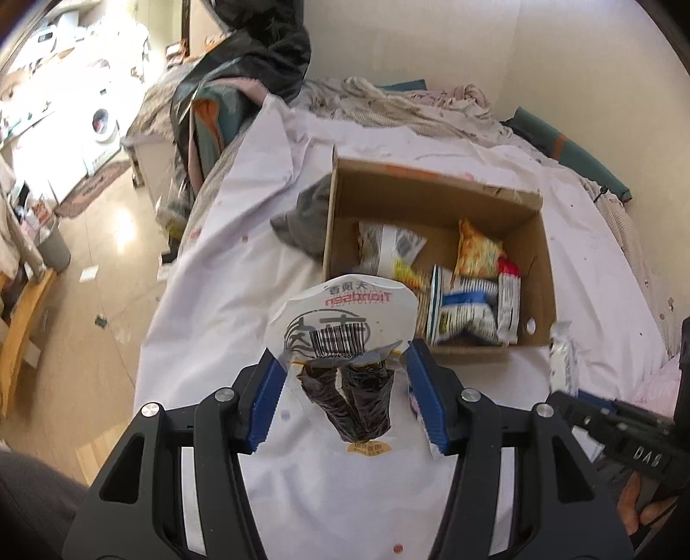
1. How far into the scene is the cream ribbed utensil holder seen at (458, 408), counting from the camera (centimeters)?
Not in this picture.
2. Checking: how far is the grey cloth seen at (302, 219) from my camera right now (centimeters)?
~38.3 centimetres.
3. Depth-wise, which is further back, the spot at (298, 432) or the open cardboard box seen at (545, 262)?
The open cardboard box seen at (545, 262).
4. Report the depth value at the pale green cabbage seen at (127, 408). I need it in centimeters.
Not in the image.
